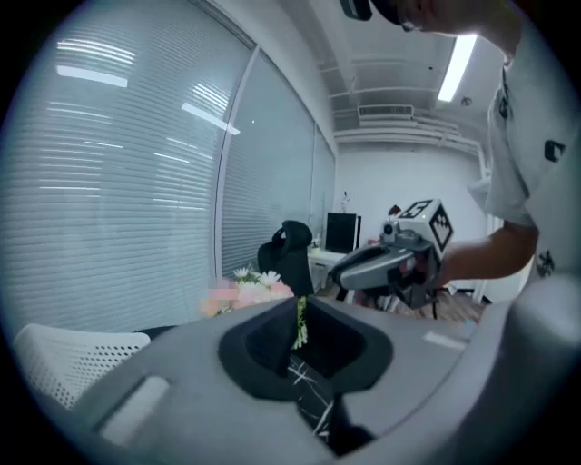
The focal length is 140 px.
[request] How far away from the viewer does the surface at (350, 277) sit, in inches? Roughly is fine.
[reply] 6 inches.
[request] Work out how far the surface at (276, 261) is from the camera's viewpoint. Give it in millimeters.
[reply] 531 millimeters.
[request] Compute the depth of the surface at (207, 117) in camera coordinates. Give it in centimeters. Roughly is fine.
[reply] 53 centimeters.
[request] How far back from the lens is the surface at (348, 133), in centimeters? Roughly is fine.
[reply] 261 centimeters.
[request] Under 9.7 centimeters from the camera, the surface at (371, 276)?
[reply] No.
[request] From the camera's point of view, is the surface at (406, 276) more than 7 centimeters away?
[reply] Yes.
